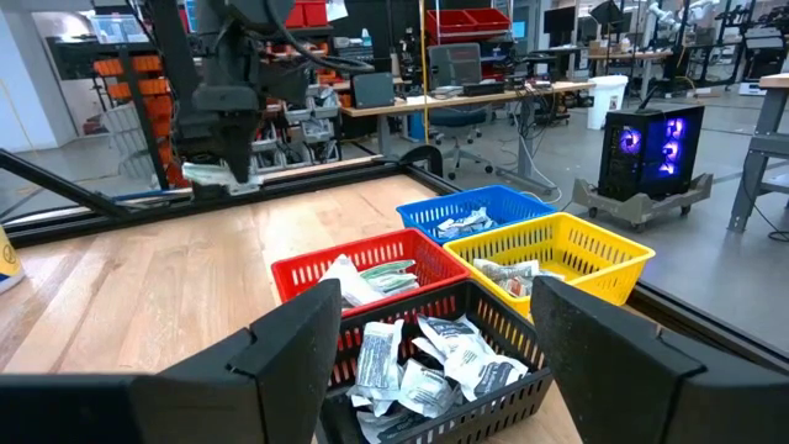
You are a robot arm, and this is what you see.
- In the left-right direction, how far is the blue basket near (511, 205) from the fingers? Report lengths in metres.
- 0.133 metres right
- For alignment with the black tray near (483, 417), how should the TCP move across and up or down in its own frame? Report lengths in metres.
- 0.042 metres right, then 0.136 metres down
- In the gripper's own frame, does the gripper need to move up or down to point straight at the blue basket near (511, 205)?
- down
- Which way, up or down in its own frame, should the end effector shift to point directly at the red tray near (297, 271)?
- down
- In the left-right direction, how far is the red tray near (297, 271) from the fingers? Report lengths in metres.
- 0.104 metres left
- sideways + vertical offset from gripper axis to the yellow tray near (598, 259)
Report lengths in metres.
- 0.186 metres right, then 0.112 metres down
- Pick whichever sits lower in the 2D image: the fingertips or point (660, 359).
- point (660, 359)
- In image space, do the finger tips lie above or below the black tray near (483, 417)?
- above
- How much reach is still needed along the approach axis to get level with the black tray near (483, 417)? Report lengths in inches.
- 3.5 inches
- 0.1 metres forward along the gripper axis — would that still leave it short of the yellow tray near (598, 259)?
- yes
